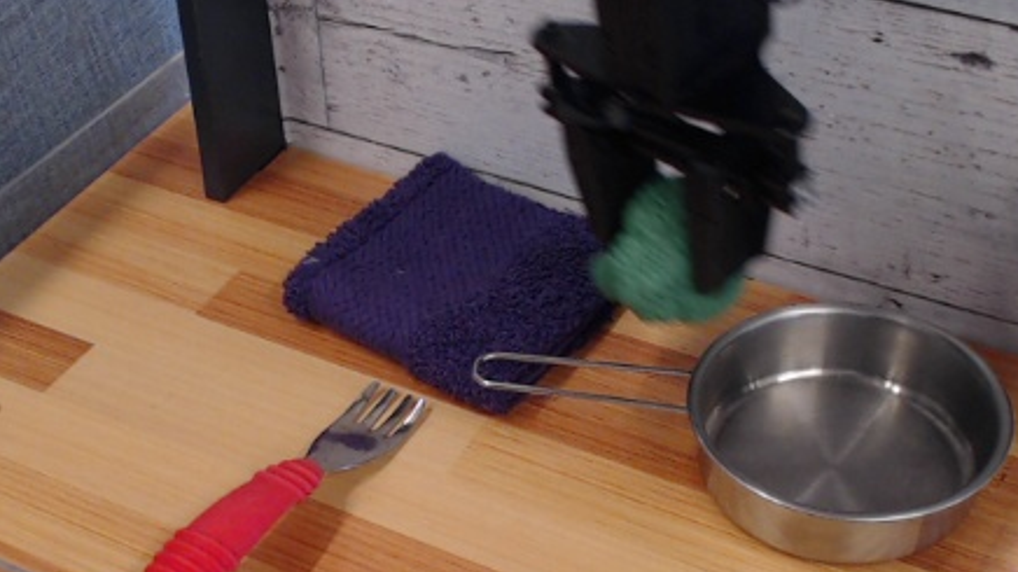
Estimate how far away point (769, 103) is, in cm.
39.4
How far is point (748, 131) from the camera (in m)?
0.41
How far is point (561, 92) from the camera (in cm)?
45.4
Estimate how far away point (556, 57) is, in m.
0.44
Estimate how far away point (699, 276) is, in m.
0.44
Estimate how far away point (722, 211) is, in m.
0.41
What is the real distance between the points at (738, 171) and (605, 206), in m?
0.06
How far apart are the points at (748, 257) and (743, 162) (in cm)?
4.5
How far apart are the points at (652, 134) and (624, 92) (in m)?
0.02
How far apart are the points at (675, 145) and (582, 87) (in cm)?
3.9
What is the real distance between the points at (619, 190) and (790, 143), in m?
0.08
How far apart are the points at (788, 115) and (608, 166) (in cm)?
7.6
